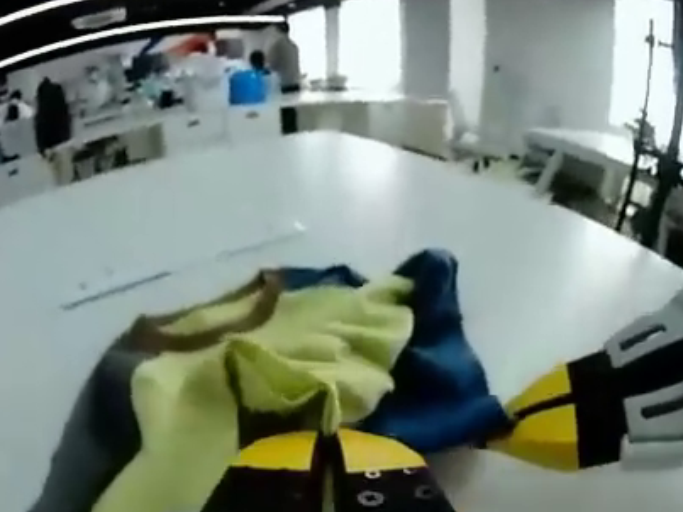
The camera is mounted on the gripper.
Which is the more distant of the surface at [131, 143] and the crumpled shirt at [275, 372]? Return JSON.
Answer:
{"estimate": "surface at [131, 143]"}
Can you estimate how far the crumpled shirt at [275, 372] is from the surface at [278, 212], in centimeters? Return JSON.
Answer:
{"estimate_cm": 36.4}
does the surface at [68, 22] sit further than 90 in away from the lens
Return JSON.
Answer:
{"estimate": true}
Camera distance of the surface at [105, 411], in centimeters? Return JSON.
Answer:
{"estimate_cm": 18.3}
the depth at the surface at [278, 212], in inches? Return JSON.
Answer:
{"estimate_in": 18.9}
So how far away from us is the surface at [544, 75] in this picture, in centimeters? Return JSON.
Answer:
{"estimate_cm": 340.4}
